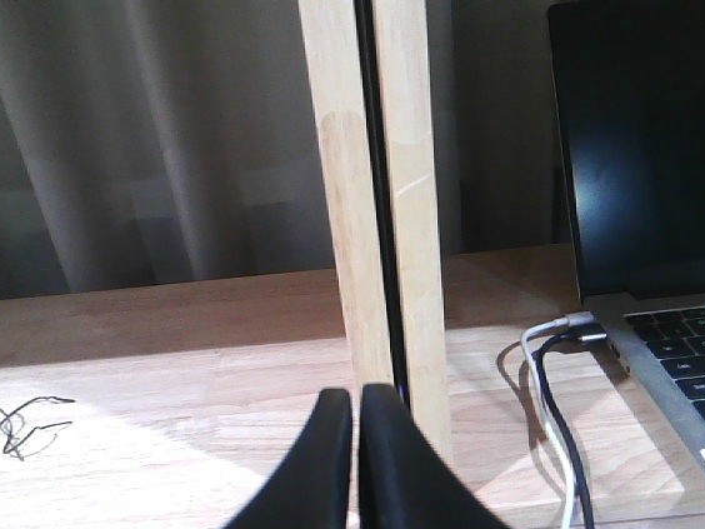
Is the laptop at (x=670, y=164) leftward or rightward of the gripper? right
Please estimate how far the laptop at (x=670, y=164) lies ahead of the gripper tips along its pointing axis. 336 mm
